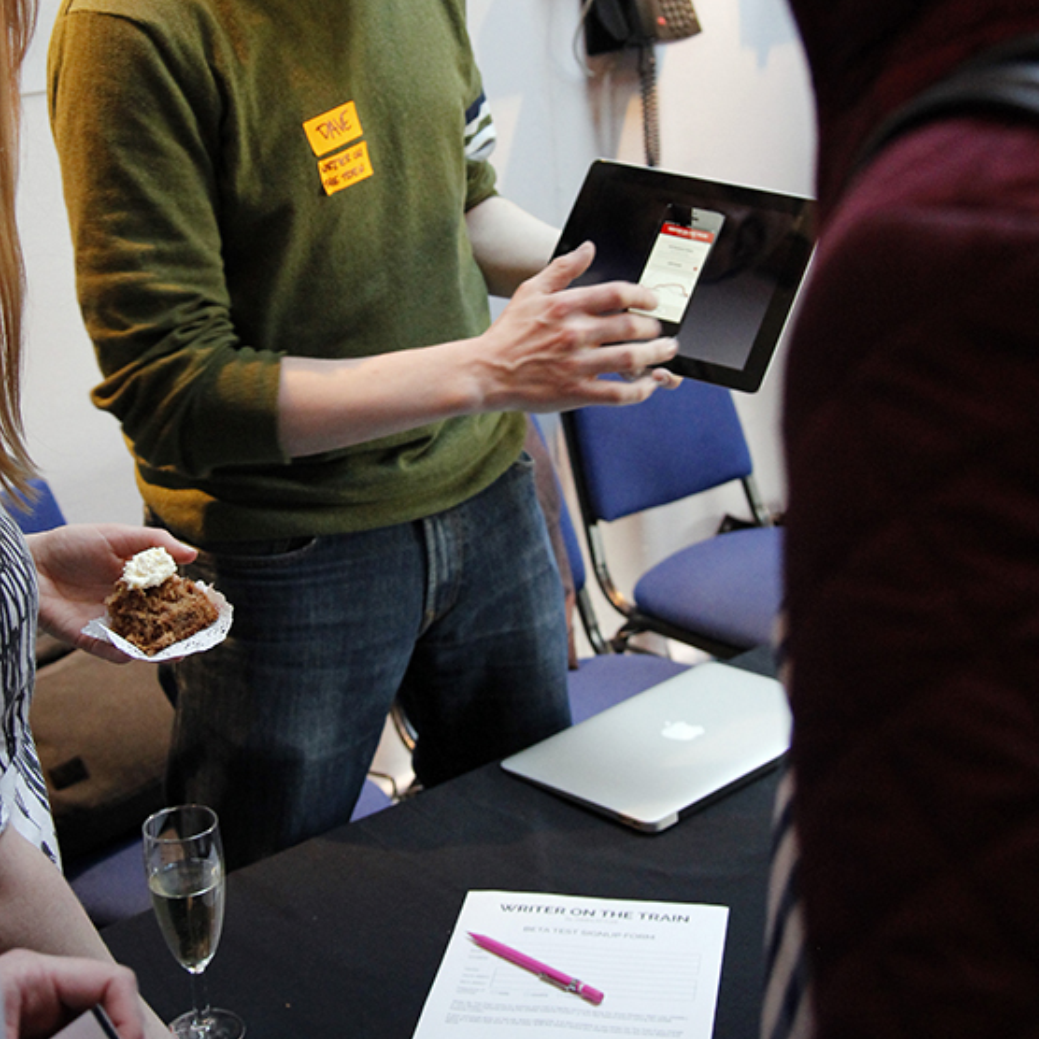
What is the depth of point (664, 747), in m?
1.594
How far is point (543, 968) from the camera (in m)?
1.242
